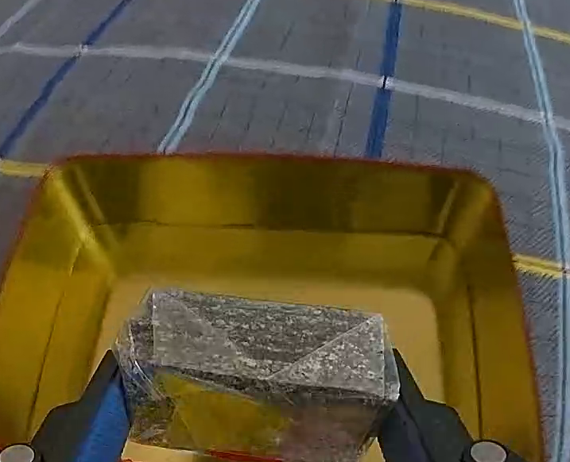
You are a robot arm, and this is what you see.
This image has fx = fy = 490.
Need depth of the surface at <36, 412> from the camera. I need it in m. 0.166m
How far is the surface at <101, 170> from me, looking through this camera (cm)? 18.2cm
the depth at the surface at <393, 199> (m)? 0.188m
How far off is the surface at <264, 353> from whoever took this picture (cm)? 9.6cm
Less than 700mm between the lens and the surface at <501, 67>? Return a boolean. true
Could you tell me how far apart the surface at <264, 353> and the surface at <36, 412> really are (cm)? 12.6cm
